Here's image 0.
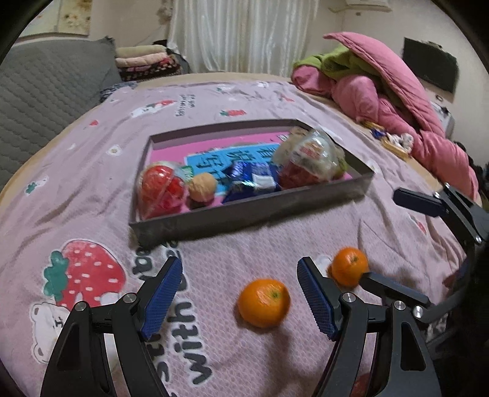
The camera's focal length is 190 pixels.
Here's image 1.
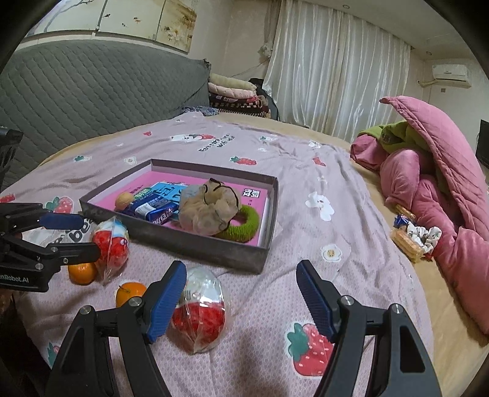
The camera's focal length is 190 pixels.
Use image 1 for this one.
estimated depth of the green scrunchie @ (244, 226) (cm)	23.1
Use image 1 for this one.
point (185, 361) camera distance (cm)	11.4
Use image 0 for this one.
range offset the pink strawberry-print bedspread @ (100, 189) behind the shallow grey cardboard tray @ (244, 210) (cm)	5.4
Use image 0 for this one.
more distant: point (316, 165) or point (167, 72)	point (167, 72)
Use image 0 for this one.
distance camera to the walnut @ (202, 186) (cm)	19.0
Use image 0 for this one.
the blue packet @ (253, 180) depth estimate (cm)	19.1
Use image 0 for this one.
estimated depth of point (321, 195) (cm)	19.6
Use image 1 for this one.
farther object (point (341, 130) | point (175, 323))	point (341, 130)
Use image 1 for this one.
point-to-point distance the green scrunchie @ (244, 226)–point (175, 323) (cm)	14.1
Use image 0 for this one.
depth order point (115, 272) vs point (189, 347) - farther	point (115, 272)
